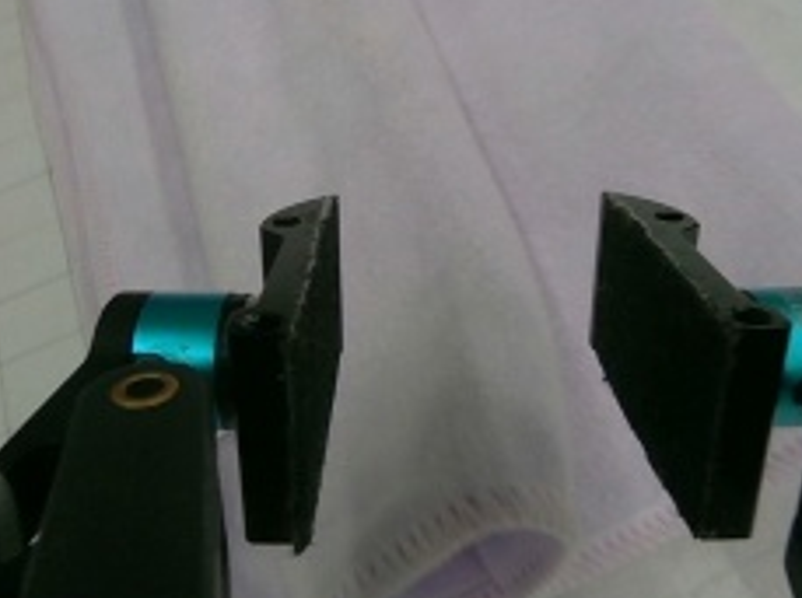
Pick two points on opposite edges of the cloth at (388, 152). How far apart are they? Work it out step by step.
Physical span ≈ 19.3 cm
Opposite edges: (81, 296), (700, 7)
Apparent span = √((700 − 81)² + (296 − 7)²) = 683 px
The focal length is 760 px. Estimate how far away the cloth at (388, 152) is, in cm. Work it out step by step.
Depth = focal length × physical span ÷ apparent span = 760 × 19.3 ÷ 683 = 21.5 cm
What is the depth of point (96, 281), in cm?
20.4
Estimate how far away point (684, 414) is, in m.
0.082
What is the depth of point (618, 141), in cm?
20.2
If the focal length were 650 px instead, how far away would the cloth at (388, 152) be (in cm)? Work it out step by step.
Depth = focal length × physical span ÷ apparent span = 650 × 19.3 ÷ 683 = 18.4 cm
